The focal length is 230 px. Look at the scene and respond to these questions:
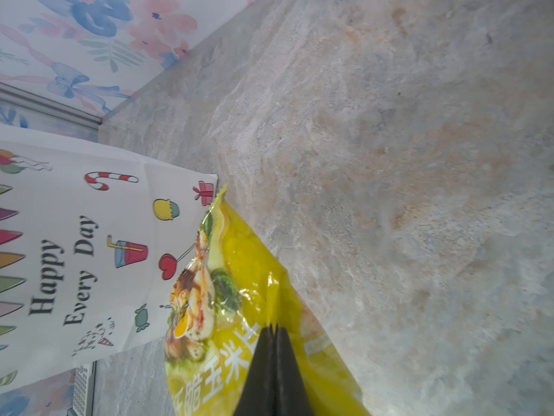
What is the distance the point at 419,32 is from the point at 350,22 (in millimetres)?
73

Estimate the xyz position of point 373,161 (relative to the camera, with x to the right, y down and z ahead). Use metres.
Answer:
(0.090, -0.041, 0.221)

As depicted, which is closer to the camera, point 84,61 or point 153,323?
point 153,323

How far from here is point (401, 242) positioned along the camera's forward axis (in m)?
0.201

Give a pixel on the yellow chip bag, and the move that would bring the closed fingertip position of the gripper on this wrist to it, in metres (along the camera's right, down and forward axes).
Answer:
[244,288], offset (-0.012, -0.018, 0.007)

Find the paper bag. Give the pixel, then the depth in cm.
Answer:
(68, 234), 18.3 cm

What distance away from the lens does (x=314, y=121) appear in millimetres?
262

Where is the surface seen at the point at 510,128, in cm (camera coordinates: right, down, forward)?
(16.9, -5.4, 17.0)

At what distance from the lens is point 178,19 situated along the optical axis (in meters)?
0.390

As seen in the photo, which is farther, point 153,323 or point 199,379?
point 153,323

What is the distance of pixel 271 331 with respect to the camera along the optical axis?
8.5 centimetres

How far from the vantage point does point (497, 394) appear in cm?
16.3

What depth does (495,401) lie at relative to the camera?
16.3 cm

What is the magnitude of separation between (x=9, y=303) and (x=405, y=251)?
291 millimetres

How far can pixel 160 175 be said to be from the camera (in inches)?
10.61

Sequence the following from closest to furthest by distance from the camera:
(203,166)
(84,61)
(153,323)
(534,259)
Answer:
(534,259)
(153,323)
(203,166)
(84,61)

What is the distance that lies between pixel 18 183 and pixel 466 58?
0.354 m

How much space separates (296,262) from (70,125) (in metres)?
0.760

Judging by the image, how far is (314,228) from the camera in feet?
0.819
